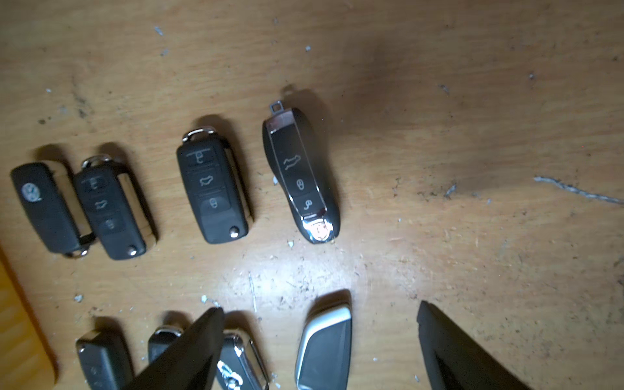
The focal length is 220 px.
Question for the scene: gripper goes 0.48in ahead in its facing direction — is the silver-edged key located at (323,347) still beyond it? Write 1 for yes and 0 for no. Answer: 1
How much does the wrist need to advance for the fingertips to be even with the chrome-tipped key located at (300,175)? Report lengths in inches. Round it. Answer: Approximately 2in.
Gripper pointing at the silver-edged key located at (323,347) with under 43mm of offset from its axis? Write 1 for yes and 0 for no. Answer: 0
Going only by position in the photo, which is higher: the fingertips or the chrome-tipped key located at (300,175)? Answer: The chrome-tipped key located at (300,175).
